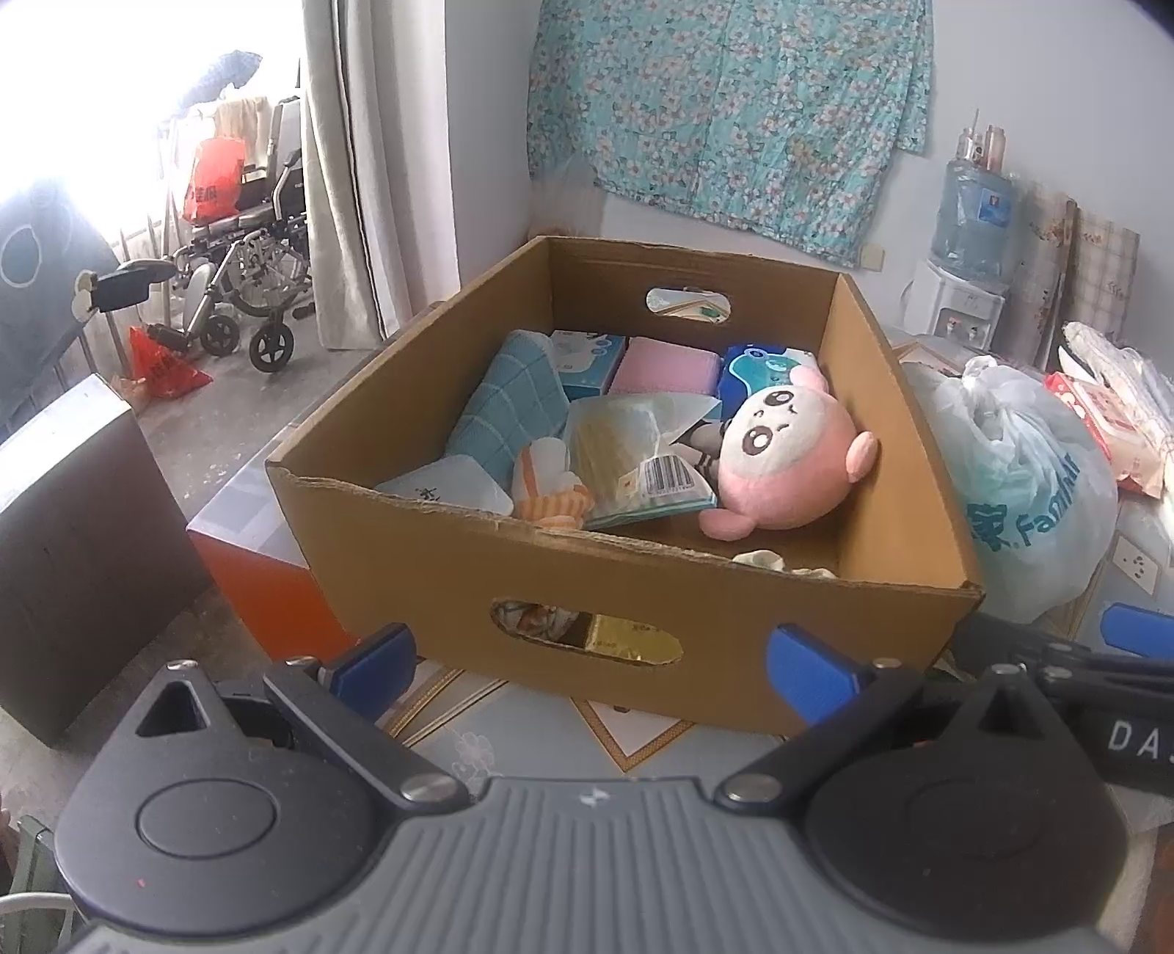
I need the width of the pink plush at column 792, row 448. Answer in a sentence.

The breadth of the pink plush at column 792, row 448 is about 7.7 centimetres.

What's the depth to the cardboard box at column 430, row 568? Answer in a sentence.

The range from the camera to the cardboard box at column 430, row 568 is 20.9 centimetres.

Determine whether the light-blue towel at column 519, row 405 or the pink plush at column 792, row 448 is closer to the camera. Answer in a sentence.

Of the light-blue towel at column 519, row 405 and the pink plush at column 792, row 448, the lower depth value goes to the pink plush.

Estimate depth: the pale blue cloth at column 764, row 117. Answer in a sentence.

From the viewpoint of this photo, the pale blue cloth at column 764, row 117 is 146.5 centimetres away.

